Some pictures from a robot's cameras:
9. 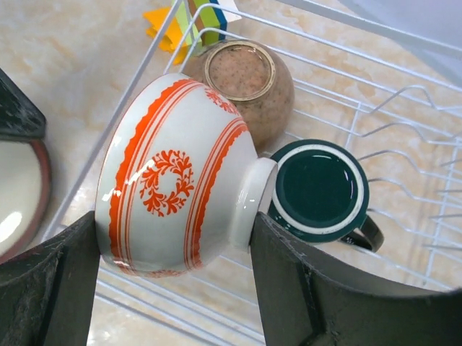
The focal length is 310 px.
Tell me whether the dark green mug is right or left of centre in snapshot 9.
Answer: right
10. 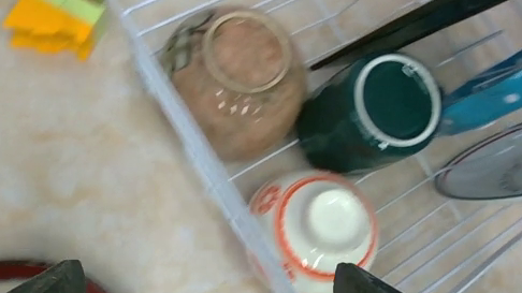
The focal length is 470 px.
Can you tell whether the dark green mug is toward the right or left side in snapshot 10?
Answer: right
